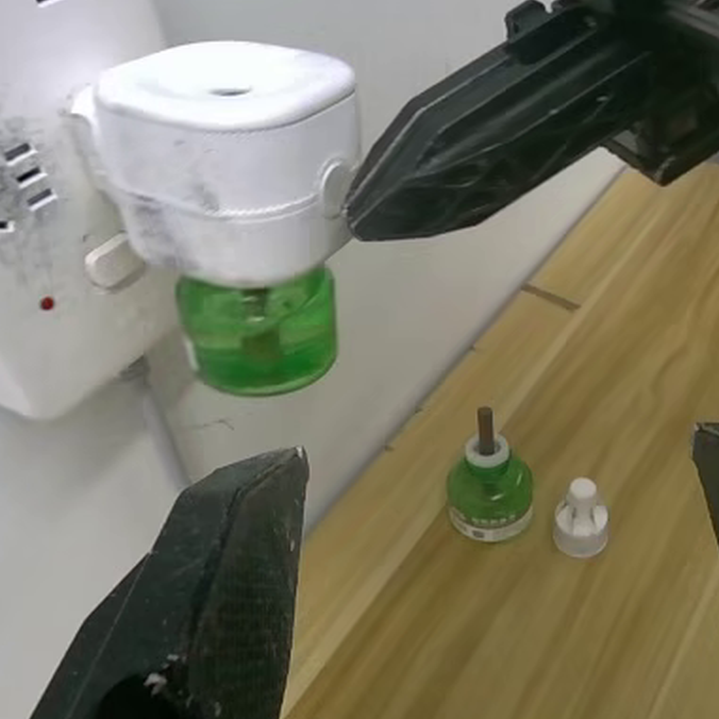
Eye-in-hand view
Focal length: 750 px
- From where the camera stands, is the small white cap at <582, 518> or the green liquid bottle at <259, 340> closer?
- The green liquid bottle
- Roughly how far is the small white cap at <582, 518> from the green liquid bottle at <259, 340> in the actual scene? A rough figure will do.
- 0.23 metres
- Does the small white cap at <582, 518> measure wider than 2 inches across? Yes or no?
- No
